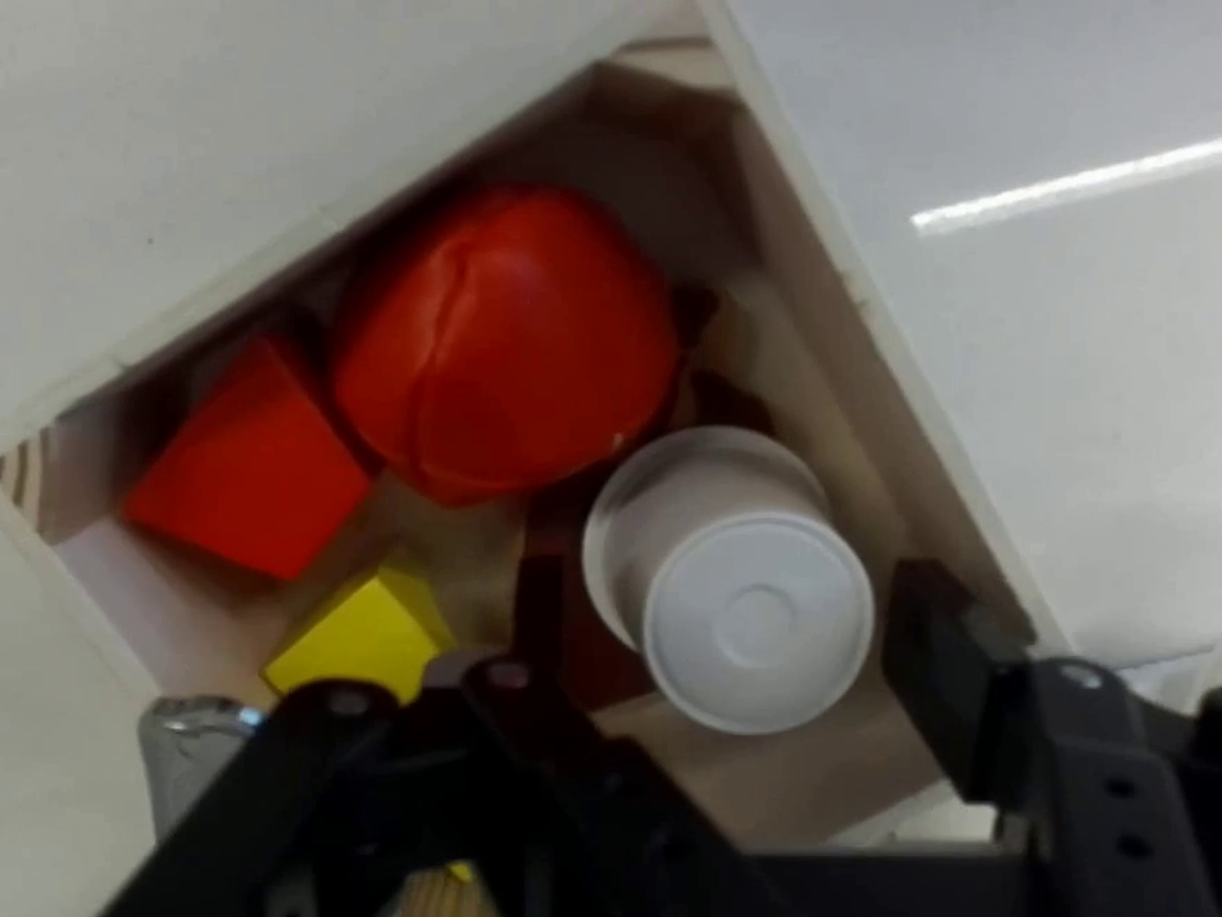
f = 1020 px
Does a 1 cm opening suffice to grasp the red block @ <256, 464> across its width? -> No
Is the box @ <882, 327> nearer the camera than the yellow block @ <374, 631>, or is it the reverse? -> The nearer one is the box.
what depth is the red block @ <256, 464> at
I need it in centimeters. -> Estimated at 17.0 cm.
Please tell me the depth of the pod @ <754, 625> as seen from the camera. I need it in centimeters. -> It's roughly 15.9 cm from the lens.
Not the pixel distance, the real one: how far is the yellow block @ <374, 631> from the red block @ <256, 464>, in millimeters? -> Roughly 39 mm in a straight line.
